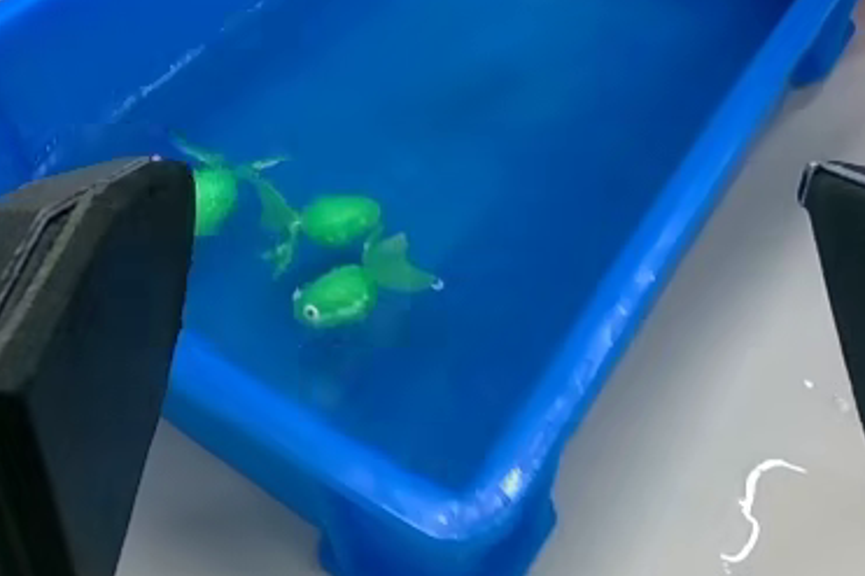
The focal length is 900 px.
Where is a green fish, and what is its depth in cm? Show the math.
Pixel: (341, 294)
Edges: (295, 310), (409, 263)
Span in the image = √((409 - 295)² + (310 - 263)²) = 123 px
Actual span ≈ 3.3 cm
Depth = focal length × actual span / span in the image = 900 × 3.3 / 123 = 24.1 cm
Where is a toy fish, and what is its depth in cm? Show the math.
Pixel: (336, 222)
Edges: (265, 226), (378, 205)
Span in the image = √((378 - 265)² + (226 - 205)²) = 115 px
Actual span ≈ 3.2 cm
Depth = focal length × actual span / span in the image = 900 × 3.2 / 115 = 25.0 cm
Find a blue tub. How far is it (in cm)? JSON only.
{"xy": [532, 47], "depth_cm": 30.6}
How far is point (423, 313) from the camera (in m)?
0.233
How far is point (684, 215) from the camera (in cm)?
18.7
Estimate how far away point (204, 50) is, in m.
0.296
